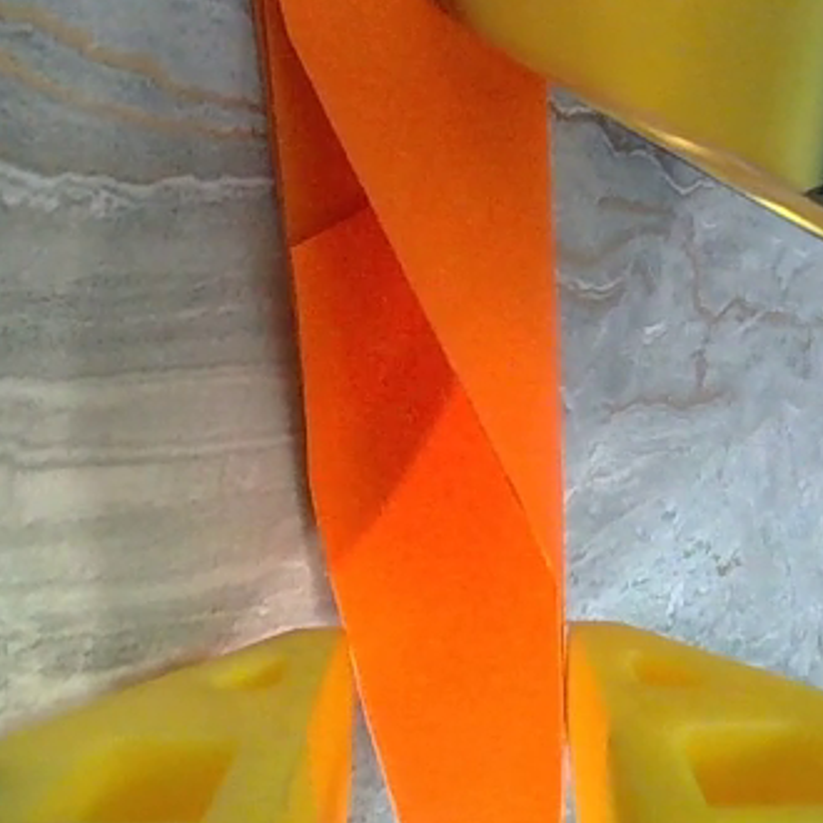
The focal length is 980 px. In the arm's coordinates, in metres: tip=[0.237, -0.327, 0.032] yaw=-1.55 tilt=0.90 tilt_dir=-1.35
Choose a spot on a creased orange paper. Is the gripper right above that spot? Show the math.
Creased orange paper: at (427, 208)
Spot straight below the gripper: (352, 624)
Error right in the picture ≈ 0.011 m
Error up in the picture ≈ 0.043 m
Picture right, in the arm's axes = (cos(yaw), sin(yaw)) = (cos(-1.55), sin(-1.55)) = (0.021, -1.000)
Picture up, in the arm's axes = (-sin(yaw), cos(yaw)) = (1.000, 0.021)
Move = error right × picture right + error up × picture up = 0.011 × (0.021, -1.000) + 0.043 × (1.000, 0.021) = (0.043, -0.010) m
Target = tip + move = (0.237, -0.327) + (0.043, -0.010) = (0.280, -0.337) m
Length of the move = √(0.043² + (-0.010)²) = 0.044 m
Lined up (within 0.02 m)? 0.044 ≥ 0.02, so no
